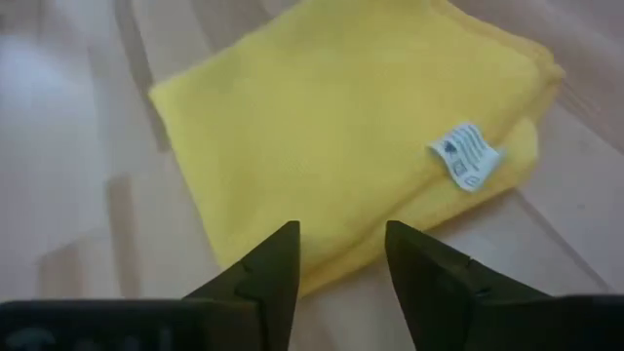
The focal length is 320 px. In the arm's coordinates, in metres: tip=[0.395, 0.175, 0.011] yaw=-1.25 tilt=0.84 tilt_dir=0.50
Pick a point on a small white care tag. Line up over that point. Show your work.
Small white care tag: at (466, 154)
Spot straight below the gripper: (346, 238)
Error right in the picture ≈ 0.048 m
Error up in the picture ≈ 0.029 m
Picture right, in the arm's axes = (cos(yaw), sin(yaw)) = (cos(-1.25), sin(-1.25)) = (0.315, -0.949)
Picture up, in the arm's axes = (-sin(yaw), cos(yaw)) = (0.949, 0.315)
Move = error right * picture right + error up * picture up = 0.048 * (0.315, -0.949) + 0.029 * (0.949, 0.315) = (0.043, -0.036) m
New position = tip + move = (0.395, 0.175) + (0.043, -0.036) = (0.438, 0.139) m
Length of the move = sqrt(0.043^2 + (-0.036)^2) = 0.056 m
Lined up before moving (within 0.02 m)? 0.056 >= 0.02, so no
